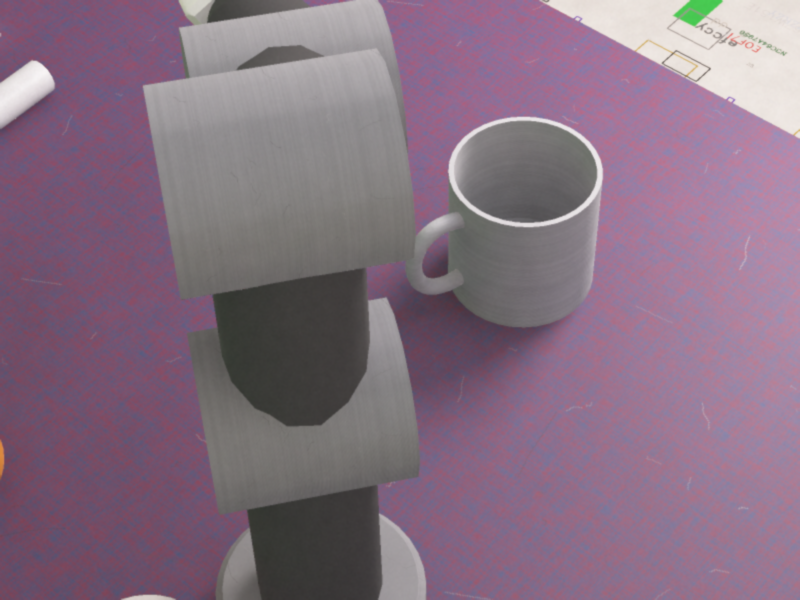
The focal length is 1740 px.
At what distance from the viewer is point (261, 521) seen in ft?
2.703

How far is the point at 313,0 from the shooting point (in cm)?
126.7

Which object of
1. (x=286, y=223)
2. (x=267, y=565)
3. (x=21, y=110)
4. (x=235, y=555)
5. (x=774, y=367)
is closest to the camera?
(x=286, y=223)

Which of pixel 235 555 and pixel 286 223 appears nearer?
pixel 286 223

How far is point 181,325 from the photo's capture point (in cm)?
107.2

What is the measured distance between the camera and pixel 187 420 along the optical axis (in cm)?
102.5

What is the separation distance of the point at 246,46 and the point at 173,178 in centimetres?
15.5

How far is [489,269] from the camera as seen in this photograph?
1033mm

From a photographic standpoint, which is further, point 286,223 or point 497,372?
point 497,372

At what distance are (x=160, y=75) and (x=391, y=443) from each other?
1.748ft

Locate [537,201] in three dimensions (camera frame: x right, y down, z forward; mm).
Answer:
(87, -62, 1105)

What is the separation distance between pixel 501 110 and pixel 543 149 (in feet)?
0.418

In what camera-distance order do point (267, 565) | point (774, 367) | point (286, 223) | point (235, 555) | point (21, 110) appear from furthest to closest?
point (21, 110), point (774, 367), point (235, 555), point (267, 565), point (286, 223)

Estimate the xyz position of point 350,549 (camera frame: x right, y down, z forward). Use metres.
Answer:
(-0.024, 0.120, 0.837)

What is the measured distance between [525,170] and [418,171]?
3.72 inches

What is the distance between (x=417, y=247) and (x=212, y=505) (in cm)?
19.0

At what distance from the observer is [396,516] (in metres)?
0.979

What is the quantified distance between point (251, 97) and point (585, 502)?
41.7 centimetres

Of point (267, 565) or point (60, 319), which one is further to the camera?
point (60, 319)

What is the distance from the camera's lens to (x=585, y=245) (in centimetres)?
103.5

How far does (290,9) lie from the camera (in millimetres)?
827

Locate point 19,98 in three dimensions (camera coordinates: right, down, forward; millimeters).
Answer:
(-257, -136, 1177)

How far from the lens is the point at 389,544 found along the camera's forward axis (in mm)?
926
